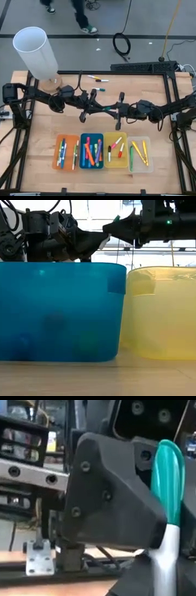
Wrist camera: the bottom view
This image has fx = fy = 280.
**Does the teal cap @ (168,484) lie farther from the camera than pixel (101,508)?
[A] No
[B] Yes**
[A] No

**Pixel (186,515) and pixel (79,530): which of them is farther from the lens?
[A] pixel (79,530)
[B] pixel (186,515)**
[A] pixel (79,530)

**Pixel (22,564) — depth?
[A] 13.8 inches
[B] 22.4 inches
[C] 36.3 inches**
[B] 22.4 inches

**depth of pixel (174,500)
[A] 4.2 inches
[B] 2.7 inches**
[A] 4.2 inches

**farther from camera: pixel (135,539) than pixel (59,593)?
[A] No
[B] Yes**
[A] No

